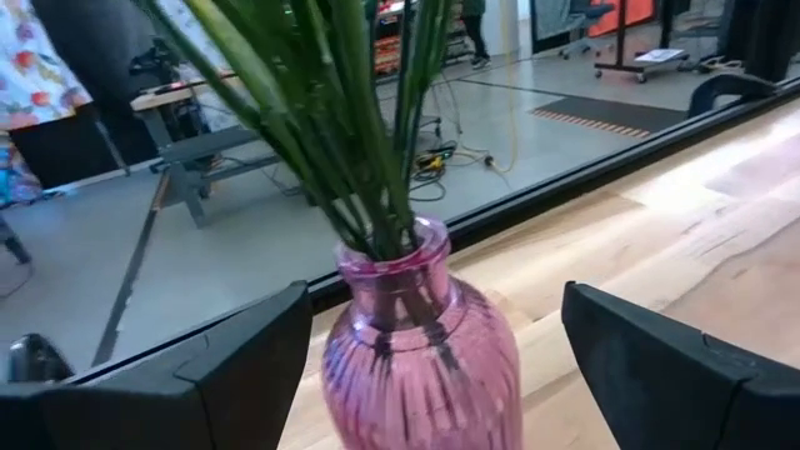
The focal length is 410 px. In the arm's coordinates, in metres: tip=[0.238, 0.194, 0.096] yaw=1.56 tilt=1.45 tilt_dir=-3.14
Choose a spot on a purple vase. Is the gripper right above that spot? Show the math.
Purple vase: pixel (420, 358)
Going straight down, the gripper lands at: (441, 299)
Gap right in the picture ≈ -0.007 m
Gap up in the picture ≈ -0.012 m
Picture right, in the arm's axes = (cos(yaw), sin(yaw)) = (cos(1.56), sin(1.56)) = (0.011, 1.000)
Picture up, in the arm's axes = (-sin(yaw), cos(yaw)) = (-1.000, 0.011)
Move = gap right × picture right + gap up × picture up = -0.007 × (0.011, 1.000) + (-0.012) × (-1.000, 0.011) = (0.012, -0.007) m
Target = tip + move = (0.238, 0.194) + (0.012, -0.007) = (0.250, 0.187) m
Length of the move = √(0.012² + (-0.007)²) = 0.014 m
Lined up (within 0.02 m)? 0.014 < 0.02, so yes
